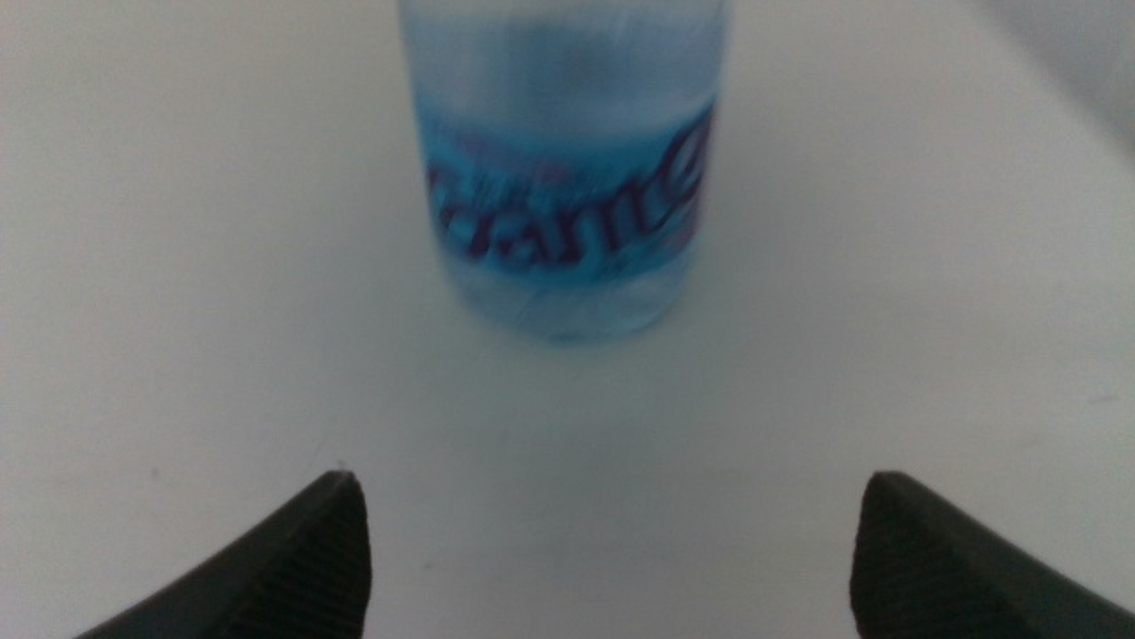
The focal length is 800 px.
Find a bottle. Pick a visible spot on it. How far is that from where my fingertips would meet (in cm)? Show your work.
Where the fingertips would meet: at (605, 540), depth: about 11.9 cm
Bottle: at (538, 194), depth: about 15.7 cm
Forward = object depth - fingertip depth = 15.7 - 11.9 = 3.8 cm
Right of the fingertips: about -1.1 cm
Down from the fingertips: about -5.7 cm
Straight-line distance = sqrt(forward^2 + right^2 + down^2) = sqrt(3.8^2 + (-1.1)^2 + (-5.7)^2) = 6.9 cm
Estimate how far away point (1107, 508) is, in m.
0.162
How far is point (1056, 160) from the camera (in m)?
0.263
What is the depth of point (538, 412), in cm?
17.9
